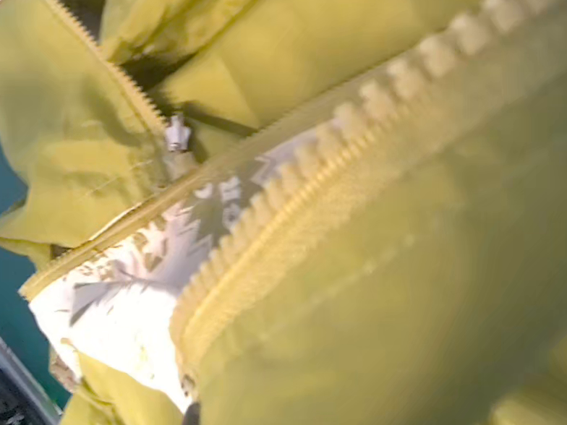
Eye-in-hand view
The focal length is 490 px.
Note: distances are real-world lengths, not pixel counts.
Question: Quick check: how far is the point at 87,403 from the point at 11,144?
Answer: About 5.8 in

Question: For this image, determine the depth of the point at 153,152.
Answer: About 8.0 in

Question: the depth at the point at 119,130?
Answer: About 8.2 in

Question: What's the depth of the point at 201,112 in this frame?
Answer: About 8.4 in

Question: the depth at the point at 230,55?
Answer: About 8.0 in

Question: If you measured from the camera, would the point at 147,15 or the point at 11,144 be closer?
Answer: The point at 147,15

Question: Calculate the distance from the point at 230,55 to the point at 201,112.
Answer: About 1.1 in

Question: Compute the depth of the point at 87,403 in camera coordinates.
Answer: About 9.2 in

